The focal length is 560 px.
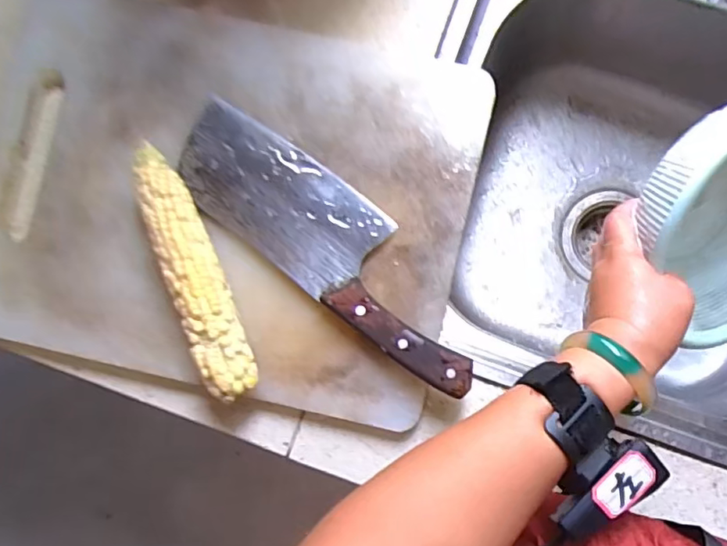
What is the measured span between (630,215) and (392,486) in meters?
0.24

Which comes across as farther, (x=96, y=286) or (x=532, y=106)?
(x=532, y=106)

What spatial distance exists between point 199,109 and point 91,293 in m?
0.17

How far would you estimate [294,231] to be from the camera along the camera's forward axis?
45.3cm

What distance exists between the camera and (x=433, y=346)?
1.357 feet

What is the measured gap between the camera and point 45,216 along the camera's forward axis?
1.618ft

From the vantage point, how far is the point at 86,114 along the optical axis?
510 millimetres

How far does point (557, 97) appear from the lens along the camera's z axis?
641 mm

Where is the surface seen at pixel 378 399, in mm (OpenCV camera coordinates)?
(14, 101, 440)

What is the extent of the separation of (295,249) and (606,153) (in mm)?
392

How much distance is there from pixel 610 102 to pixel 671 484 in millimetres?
427

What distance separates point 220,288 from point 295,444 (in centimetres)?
13.9

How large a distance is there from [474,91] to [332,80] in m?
0.11

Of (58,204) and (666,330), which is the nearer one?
(666,330)

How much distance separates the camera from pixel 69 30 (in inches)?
20.88

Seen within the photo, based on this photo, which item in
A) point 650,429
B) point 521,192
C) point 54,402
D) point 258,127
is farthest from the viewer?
point 54,402

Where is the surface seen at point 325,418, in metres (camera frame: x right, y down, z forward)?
(-0.029, 0.119, 0.453)

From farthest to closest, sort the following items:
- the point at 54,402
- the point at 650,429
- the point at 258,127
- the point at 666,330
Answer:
1. the point at 54,402
2. the point at 258,127
3. the point at 650,429
4. the point at 666,330

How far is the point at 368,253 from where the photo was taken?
1.462 ft

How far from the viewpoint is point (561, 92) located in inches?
25.17

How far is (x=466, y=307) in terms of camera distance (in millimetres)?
609

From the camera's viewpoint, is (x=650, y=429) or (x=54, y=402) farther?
(x=54, y=402)

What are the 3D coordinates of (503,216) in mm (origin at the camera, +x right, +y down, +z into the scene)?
(162, -63, 637)
